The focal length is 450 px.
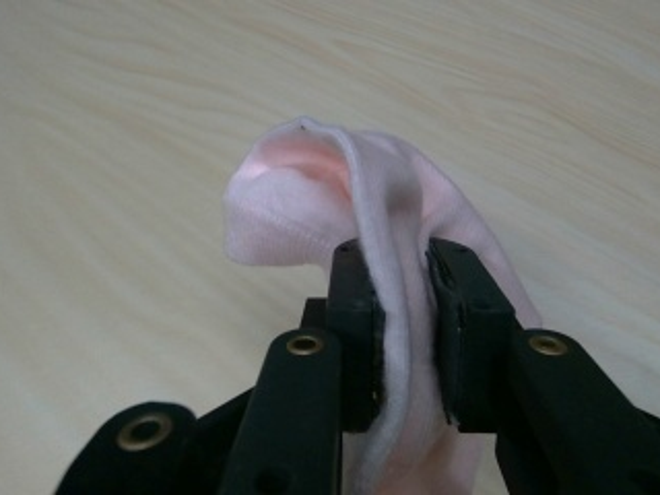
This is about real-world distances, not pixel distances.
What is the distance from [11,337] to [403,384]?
208 millimetres

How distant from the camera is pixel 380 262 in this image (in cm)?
8.5

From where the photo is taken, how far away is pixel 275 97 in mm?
242

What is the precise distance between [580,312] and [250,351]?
129mm

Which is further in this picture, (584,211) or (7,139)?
(7,139)

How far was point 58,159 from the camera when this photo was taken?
258 mm

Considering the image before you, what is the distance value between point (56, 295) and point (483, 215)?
19.8 cm

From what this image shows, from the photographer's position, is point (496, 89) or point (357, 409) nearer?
point (357, 409)

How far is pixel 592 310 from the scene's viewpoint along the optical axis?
0.160m

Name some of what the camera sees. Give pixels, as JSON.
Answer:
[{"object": "pale pink sock", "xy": [285, 196]}]

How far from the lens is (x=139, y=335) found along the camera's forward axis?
0.651 ft

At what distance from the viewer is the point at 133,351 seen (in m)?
0.195

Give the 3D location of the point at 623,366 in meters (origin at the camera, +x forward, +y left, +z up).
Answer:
(0.150, -0.103, -0.042)

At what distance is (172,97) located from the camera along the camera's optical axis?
260 millimetres

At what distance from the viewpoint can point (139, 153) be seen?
24.6 centimetres

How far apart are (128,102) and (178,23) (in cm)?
6.5

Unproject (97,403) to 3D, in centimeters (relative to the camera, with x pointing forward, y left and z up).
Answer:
(18.9, 9.4, -6.4)

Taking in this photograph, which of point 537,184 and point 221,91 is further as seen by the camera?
point 221,91
